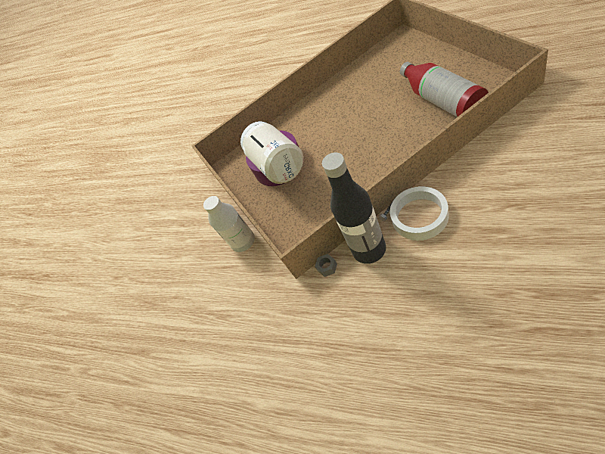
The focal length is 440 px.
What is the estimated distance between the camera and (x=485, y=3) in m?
1.019

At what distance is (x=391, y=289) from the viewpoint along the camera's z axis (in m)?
0.703

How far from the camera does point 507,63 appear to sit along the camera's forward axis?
868mm

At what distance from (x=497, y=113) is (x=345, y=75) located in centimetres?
37.7

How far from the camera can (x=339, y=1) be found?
123.6 cm

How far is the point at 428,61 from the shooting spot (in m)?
0.969

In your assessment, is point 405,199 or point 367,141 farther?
point 367,141

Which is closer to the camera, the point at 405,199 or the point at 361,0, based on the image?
the point at 405,199

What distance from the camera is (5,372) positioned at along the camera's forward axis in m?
0.880

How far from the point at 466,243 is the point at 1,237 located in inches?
45.09

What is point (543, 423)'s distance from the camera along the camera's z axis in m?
0.539

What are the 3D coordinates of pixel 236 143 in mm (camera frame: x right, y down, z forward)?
(-154, -195, 1018)

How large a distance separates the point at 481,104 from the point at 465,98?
0.037 meters

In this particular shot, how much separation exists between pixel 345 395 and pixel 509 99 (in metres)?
0.598

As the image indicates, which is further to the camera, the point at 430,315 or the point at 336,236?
the point at 336,236

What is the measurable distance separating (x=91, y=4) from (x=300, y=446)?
2.010m

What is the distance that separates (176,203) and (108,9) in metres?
1.265

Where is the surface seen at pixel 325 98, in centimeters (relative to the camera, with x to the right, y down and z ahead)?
(5.4, -29.8, 101.6)

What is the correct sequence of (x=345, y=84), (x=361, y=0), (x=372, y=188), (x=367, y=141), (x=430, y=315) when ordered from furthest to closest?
(x=361, y=0)
(x=345, y=84)
(x=367, y=141)
(x=372, y=188)
(x=430, y=315)

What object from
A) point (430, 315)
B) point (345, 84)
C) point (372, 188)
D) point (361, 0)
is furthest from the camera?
point (361, 0)

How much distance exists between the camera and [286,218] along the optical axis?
0.855m

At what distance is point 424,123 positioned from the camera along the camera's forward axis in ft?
2.859

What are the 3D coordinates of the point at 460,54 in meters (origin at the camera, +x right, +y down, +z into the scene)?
(0.343, -0.373, 0.946)
